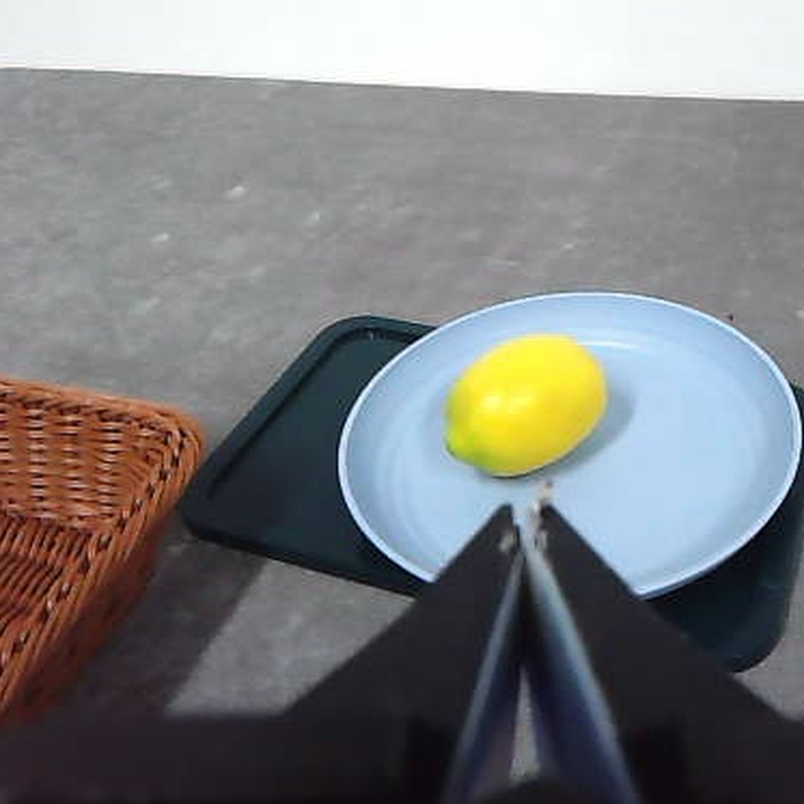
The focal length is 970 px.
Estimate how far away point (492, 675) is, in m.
0.093
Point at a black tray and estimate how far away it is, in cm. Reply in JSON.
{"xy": [266, 494], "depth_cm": 44.1}
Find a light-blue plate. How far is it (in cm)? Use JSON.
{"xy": [684, 468], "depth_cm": 42.2}
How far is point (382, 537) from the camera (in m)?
0.382
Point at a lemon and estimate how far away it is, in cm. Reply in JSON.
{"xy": [524, 404], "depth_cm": 40.0}
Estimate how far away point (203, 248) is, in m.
0.637
